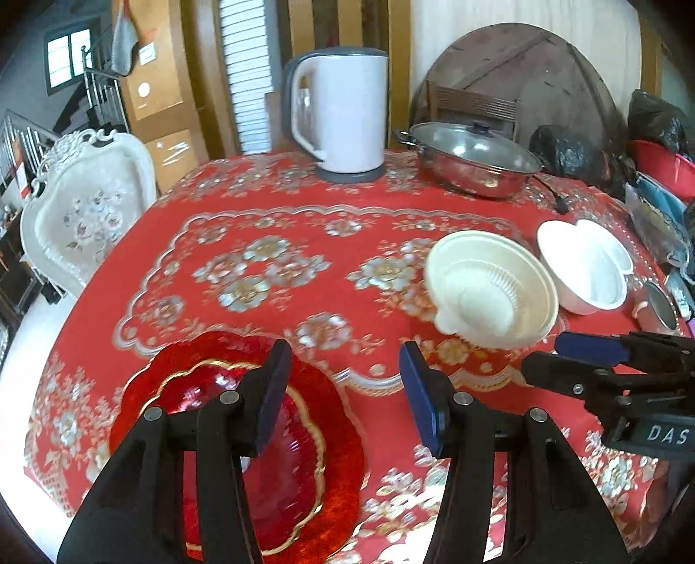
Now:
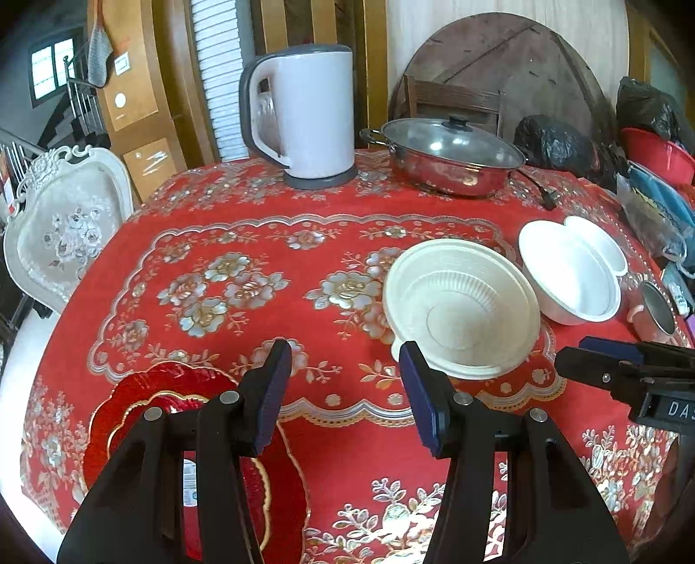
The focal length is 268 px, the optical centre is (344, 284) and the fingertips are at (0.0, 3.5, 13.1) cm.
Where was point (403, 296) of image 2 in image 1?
[439, 279]
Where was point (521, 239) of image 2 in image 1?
[538, 237]
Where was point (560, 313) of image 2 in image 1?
[576, 302]
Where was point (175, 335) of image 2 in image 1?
[214, 310]
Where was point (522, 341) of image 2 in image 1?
[543, 321]
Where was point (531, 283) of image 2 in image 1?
[551, 275]
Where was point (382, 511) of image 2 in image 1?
[425, 475]
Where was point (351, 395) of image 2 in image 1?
[393, 365]
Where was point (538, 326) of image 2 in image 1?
[557, 309]
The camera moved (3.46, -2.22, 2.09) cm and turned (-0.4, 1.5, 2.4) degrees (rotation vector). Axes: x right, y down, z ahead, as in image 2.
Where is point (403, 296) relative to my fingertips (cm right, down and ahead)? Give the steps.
Match in image 1: (439, 279)
Lens distortion: too large to triangulate
Depth ≈ 24.6 cm
Right of the camera ≈ 5.6 cm
Down from the camera ≈ 1.2 cm
Offset = (right, down, depth) - fingertips = (5.6, 1.2, 24.6) - (0.0, 3.5, 13.1) = (5.6, -2.3, 11.5) cm
Between the fingers? no
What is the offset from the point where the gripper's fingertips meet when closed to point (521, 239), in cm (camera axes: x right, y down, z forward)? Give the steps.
Match in image 1: (538, 237)
Lens distortion: too large to triangulate
Depth ≈ 24.4 cm
Right of the camera ≈ 19.3 cm
Down from the camera ≈ -4.9 cm
Offset = (right, down, depth) - fingertips = (19.3, -4.9, 24.4) - (0.0, 3.5, 13.1) = (19.3, -8.4, 11.3) cm
Between the fingers? no
